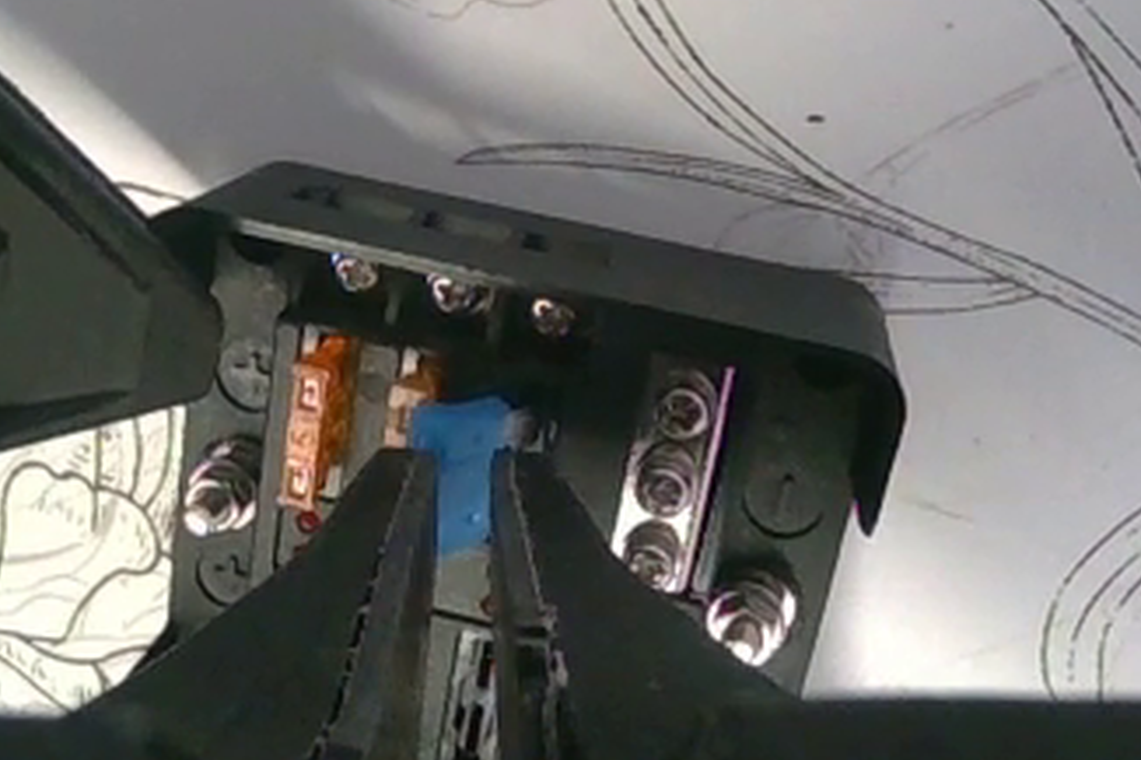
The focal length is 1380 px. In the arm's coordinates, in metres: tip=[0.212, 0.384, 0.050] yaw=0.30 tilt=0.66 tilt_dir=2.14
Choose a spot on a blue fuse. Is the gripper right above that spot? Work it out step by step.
Blue fuse: at (463, 432)
Going straight down, the gripper lands at: (449, 450)
Gap right in the image ≈ 0.002 m
Gap up in the image ≈ 0.003 m
Image right, in the arm's axes = (cos(yaw), sin(yaw)) = (cos(0.30), sin(0.30)) = (0.955, 0.296)
Image up, in the arm's axes = (-sin(yaw), cos(yaw)) = (-0.296, 0.955)
Move = gap right × image right + gap up × image up = 0.002 × (0.955, 0.296) + 0.003 × (-0.296, 0.955) = (0.001, 0.003) m
Goal = tip + move = (0.212, 0.384) + (0.001, 0.003) = (0.213, 0.387) m
Length of the move = √(0.001² + 0.003²) = 0.003 m
Lined up (within 0.02 m)? 0.003 < 0.02, so yes
